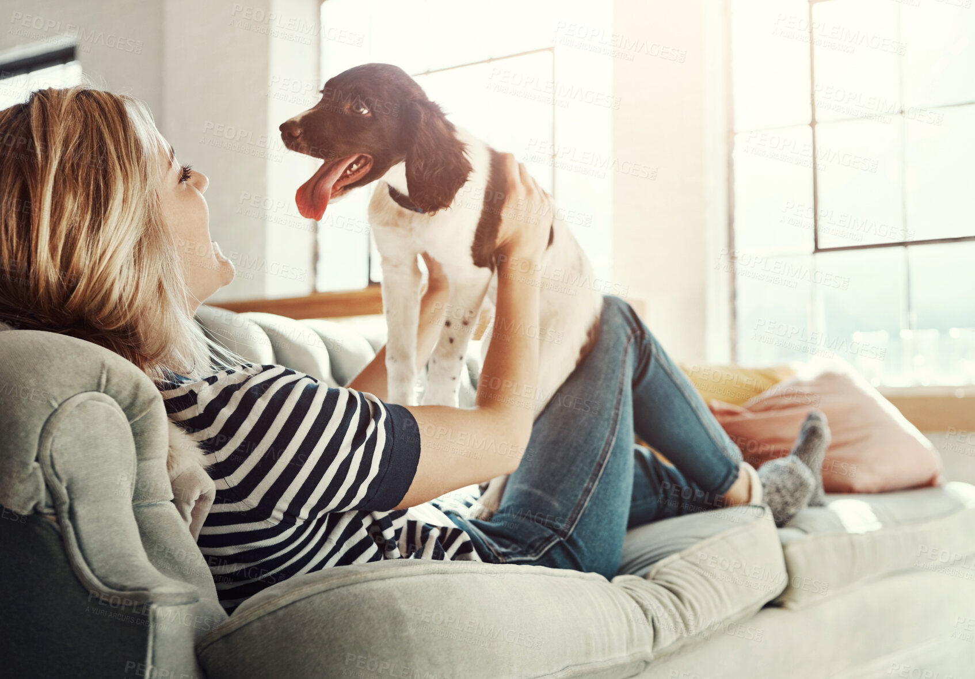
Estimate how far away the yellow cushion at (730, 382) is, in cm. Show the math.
Endpoints: (683, 369), (793, 371)
Physical span ≈ 31.2 cm
Span in the image = √((793 − 683)² + (371 − 369)²) = 110 px
Focal length ≈ 710 px
Depth = focal length × physical span / span in the image = 710 × 31.2 / 110 = 201.4 cm
